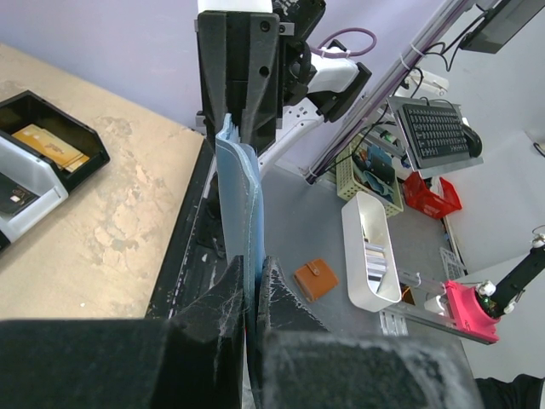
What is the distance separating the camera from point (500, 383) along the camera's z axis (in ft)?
3.319

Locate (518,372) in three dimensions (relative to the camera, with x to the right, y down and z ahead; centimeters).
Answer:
(153.3, 105.0, 208.1)

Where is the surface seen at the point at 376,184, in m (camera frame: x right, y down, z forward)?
(0.324, -0.074, 1.074)

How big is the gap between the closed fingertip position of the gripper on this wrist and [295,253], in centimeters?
67.8

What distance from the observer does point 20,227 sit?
0.511 meters

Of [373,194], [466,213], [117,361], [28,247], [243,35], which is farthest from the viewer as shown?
[466,213]

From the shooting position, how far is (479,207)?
303.3 cm

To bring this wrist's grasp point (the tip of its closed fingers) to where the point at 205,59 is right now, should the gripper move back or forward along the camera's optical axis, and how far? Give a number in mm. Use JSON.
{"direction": "forward", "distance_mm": 97}

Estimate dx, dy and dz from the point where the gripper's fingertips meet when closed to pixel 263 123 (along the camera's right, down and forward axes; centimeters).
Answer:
(-0.3, -9.3, 12.1)

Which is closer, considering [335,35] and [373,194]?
[335,35]

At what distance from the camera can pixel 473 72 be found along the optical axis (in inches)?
97.82

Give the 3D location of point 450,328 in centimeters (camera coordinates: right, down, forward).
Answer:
(48.6, 33.8, 91.6)

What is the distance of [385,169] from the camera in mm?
1127

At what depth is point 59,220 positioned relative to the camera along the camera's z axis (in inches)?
22.92

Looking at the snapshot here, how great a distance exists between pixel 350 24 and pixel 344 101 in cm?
24.5

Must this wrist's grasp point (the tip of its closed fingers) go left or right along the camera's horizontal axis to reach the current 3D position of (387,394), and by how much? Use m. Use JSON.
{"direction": "right", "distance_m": 0.018}

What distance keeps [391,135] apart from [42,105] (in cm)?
131.3

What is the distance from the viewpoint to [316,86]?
0.488 m

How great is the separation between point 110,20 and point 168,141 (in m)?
0.296

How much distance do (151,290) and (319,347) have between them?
621 millimetres

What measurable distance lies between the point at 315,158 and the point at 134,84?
0.538m

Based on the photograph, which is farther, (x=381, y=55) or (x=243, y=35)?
(x=381, y=55)

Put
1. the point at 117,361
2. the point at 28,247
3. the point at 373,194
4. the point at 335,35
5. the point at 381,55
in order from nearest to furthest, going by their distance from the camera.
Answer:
1. the point at 117,361
2. the point at 28,247
3. the point at 335,35
4. the point at 381,55
5. the point at 373,194

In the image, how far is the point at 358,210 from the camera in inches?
36.12

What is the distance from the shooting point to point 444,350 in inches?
1.28

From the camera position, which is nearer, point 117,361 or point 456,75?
point 117,361

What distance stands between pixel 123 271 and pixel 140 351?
62.2 cm
